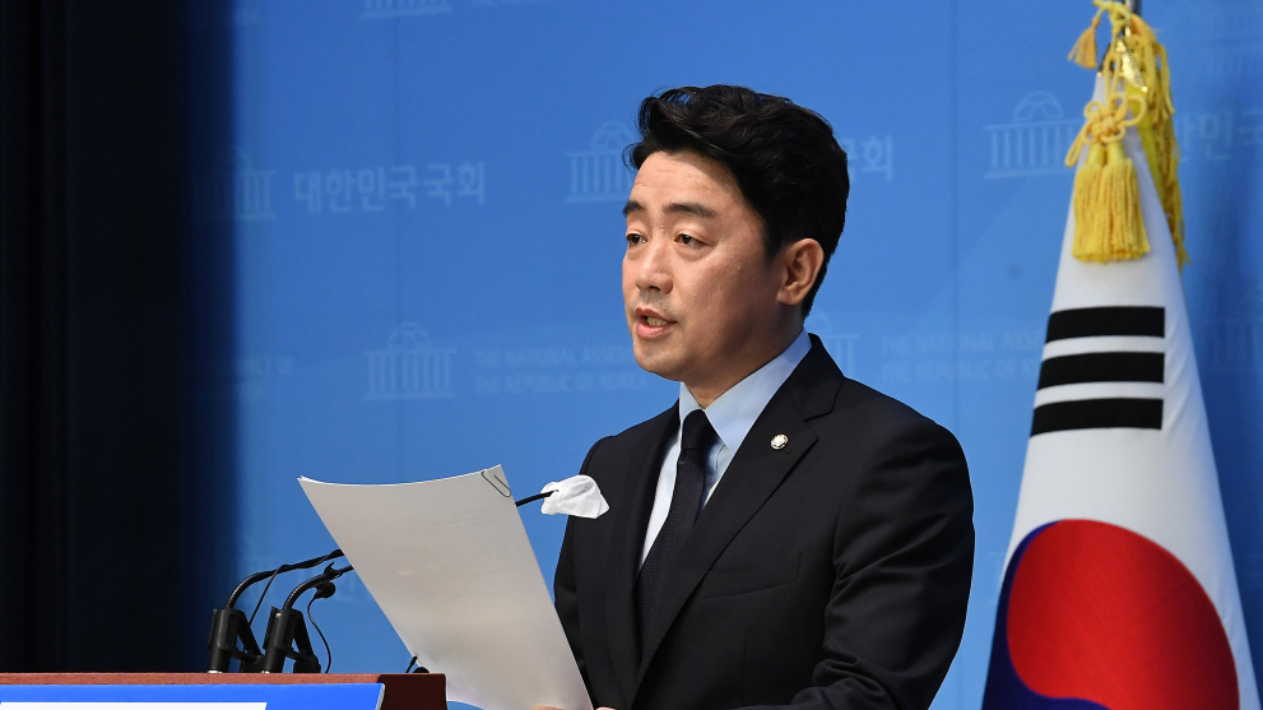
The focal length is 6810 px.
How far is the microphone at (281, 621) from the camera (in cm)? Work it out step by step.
Edge pixels: (209, 670), (341, 551)
True size parallel to the image plane ≈ 14.2 cm
Size in pixels = sqrt((341 - 209)^2 + (670 - 551)^2) = 178 px
Depth = focal length * true size / size in pixels = 6810 * 14.2 / 178 = 543.3 cm
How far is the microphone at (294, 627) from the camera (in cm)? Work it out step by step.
Edge pixels: (330, 562), (296, 673)
True size parallel to the image plane ≈ 9.2 cm
Size in pixels = sqrt((330 - 296)^2 + (673 - 562)^2) = 116 px
Depth = focal length * true size / size in pixels = 6810 * 9.2 / 116 = 540.1 cm
